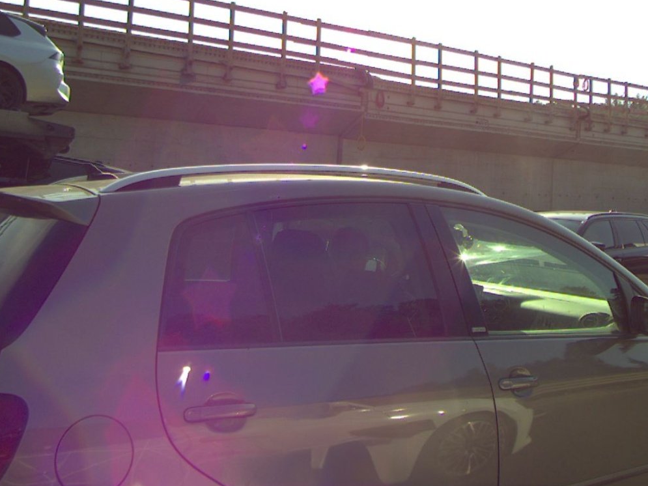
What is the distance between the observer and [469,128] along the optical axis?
21.6 metres

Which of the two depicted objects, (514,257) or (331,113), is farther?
(331,113)

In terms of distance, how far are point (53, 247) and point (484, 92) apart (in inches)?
853

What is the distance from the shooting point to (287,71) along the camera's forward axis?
17251 mm

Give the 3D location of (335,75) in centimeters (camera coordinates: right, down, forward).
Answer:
(32, -456, 1810)

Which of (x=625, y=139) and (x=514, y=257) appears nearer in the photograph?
(x=514, y=257)

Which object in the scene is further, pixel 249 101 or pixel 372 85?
pixel 372 85

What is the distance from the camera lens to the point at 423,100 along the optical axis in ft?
66.3

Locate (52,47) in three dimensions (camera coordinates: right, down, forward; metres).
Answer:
(-3.53, -2.44, 7.97)

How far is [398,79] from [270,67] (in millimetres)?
4522

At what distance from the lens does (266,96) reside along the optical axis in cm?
1692

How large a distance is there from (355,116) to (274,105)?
8.95 ft

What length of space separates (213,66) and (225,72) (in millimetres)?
346

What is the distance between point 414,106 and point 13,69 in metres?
14.1

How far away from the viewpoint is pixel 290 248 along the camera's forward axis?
1860 mm

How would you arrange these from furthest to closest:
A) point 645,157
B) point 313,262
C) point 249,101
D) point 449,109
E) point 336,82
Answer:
point 645,157 → point 449,109 → point 336,82 → point 249,101 → point 313,262

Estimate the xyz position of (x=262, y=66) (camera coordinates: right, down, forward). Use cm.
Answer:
(-164, -450, 1678)

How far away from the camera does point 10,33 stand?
7.69 m

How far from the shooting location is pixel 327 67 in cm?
1796

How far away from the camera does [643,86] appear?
26.7 m

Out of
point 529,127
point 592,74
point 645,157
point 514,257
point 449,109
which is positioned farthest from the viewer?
point 645,157

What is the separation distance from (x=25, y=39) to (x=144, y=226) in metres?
7.34

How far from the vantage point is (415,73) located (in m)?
19.8
